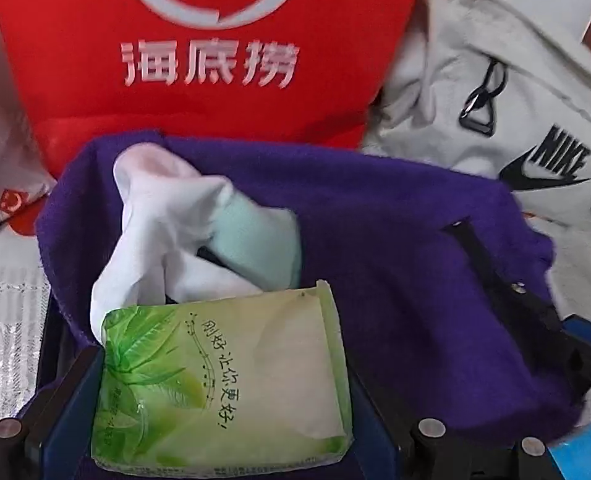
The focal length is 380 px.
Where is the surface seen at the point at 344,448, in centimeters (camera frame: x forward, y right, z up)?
(9.1, 1.5, -5.6)

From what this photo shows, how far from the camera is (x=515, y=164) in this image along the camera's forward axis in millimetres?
285

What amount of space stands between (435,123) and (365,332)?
172 mm

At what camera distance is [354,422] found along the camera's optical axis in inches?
3.72

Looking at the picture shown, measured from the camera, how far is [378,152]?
32.9 centimetres

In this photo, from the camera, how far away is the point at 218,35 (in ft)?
0.571

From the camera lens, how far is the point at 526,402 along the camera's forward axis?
21.5cm

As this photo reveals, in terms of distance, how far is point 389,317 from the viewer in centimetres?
22.8

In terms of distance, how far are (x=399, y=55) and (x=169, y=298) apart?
25.0 cm

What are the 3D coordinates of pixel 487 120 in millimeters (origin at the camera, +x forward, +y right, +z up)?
(267, 158, 94)

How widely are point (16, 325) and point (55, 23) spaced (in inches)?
6.59

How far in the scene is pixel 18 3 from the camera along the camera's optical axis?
0.398 ft

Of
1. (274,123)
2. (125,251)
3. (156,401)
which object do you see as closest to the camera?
(156,401)

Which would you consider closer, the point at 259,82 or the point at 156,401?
the point at 156,401

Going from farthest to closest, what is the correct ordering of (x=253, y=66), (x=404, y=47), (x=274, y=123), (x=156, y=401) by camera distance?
(x=404, y=47) > (x=274, y=123) > (x=253, y=66) > (x=156, y=401)

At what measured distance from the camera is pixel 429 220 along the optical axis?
0.936ft

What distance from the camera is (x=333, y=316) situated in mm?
110

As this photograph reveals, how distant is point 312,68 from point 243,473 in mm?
202

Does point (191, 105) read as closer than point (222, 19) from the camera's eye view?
No

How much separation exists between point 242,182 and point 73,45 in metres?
0.135

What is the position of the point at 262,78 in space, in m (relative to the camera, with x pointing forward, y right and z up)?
(0.204, -0.016, 0.093)

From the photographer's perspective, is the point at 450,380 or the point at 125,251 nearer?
the point at 125,251

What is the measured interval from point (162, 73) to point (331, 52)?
0.096 metres
